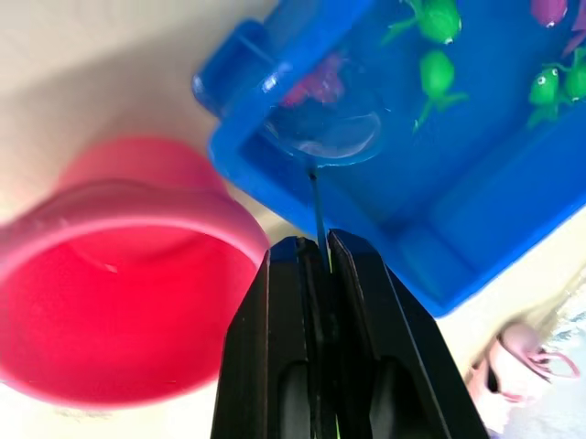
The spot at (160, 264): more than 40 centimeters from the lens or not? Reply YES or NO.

NO

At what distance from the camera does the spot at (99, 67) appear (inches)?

Around 6.8 inches.

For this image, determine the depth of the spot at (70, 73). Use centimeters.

The depth is 16.9 centimeters.

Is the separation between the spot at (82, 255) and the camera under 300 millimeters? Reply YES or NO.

YES

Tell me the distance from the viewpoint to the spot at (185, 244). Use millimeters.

Estimated at 215 millimeters.

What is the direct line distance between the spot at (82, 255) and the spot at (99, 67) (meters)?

They're about 0.097 meters apart.

